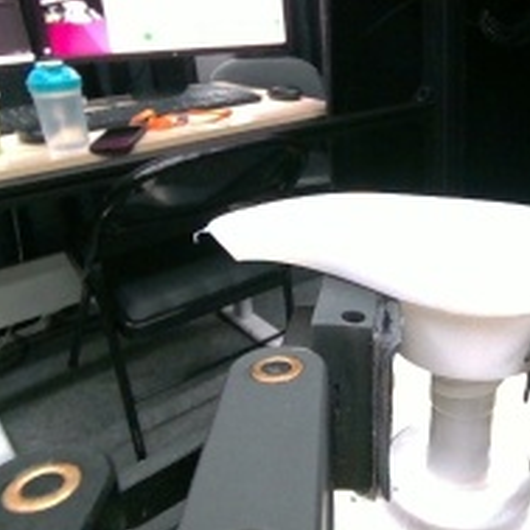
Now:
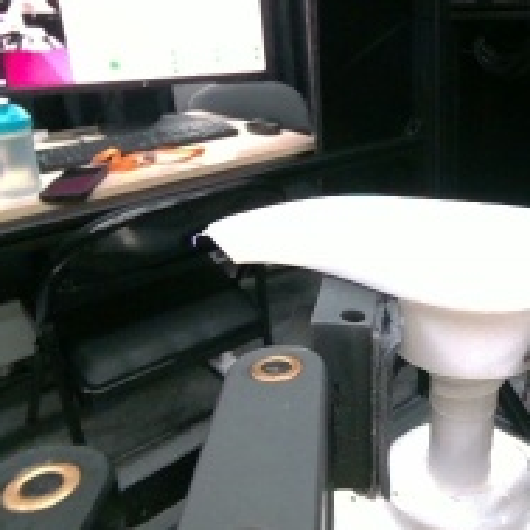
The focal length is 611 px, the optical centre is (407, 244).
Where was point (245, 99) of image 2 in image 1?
[264, 72]
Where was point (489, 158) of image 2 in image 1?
[493, 122]
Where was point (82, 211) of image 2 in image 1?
[128, 160]
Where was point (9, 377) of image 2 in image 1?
[48, 331]
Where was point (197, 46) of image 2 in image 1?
[223, 19]
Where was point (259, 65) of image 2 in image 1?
[279, 38]
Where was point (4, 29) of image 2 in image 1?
[49, 2]
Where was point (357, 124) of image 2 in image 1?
[371, 90]
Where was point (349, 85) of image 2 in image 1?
[364, 53]
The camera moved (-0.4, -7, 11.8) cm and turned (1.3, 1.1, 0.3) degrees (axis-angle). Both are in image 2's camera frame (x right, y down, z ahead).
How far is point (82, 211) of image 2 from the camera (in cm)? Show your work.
Same point in image 1: (128, 160)
Lens distortion: small
Corrected for the turn = (128, 160) rotated by (-1.3, -1.1, -0.3) degrees = (114, 175)
Disparity in y = 175 - 211 = -36 px
Pixels from centre = 175 - 244 = -69 px
Depth = (focal length · move down - pixels from centre · move ahead) / disparity = (611 · (-7) - (-69) · 11.8) / (-36) = (-4277 - (-814.2)) / (-36) = -3462.8 / (-36) = 96.2 cm
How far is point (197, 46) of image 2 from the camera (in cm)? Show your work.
Same point in image 1: (223, 19)
Lens distortion: small
Corrected for the turn = (223, 19) rotated by (-1.3, -1.1, -0.3) degrees = (211, 34)
Disparity in x = 211 - 197 = 14 px
Pixels from centre = 211 - 407 = -196 px
Depth = (focal length · move right - pixels from centre · move ahead) / disparity = (611 · (-0.4) - (-196) · 11.8) / 14 = (-244.4 - (-2312.8)) / 14 = 2068.4 / 14 = 147.7 cm
